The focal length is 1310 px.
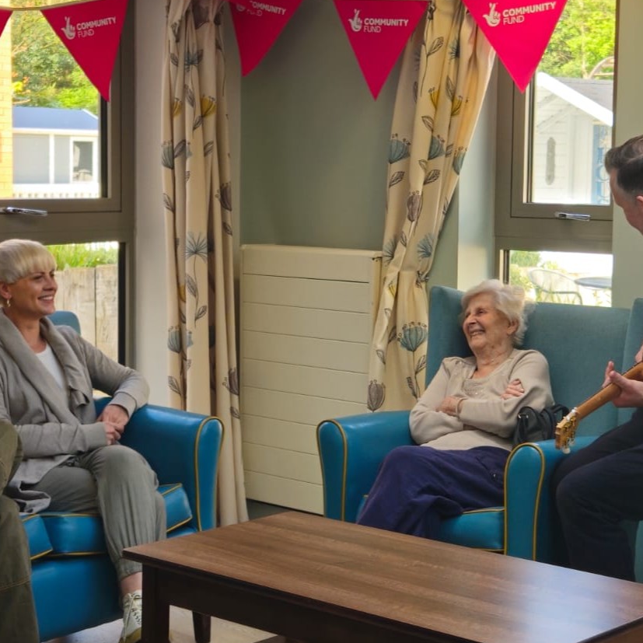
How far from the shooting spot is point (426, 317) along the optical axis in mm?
4456

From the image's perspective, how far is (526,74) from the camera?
4.09 m

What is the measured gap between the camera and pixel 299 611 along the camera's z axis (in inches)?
92.2

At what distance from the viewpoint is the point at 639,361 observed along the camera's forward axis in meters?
3.22

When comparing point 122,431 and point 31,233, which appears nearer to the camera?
point 122,431

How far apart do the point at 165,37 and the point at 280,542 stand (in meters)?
2.39

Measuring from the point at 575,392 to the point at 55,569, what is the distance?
1.53m

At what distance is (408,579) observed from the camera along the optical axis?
96.3 inches

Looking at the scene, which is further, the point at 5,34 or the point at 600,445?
the point at 5,34

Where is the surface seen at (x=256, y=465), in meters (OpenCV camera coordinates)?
(-0.24, 0.54, 4.97)

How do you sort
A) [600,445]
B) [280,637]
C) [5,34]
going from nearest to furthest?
[280,637], [600,445], [5,34]

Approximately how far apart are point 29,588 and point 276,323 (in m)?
1.96

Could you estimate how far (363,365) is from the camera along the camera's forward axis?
4.60 meters

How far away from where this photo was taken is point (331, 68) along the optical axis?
4764 millimetres

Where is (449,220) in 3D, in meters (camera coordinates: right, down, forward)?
(0.43, -0.34, 4.42)

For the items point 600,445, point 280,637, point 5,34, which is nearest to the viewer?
point 280,637

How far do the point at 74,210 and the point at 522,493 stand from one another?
2094 millimetres

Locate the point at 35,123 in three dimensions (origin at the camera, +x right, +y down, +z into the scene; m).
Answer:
(-0.99, -0.69, 4.53)

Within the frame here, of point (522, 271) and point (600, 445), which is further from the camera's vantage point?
point (522, 271)

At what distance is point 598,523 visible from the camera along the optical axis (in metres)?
3.15

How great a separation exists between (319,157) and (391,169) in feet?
1.37

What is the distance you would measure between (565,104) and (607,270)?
57cm

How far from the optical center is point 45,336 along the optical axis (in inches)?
146
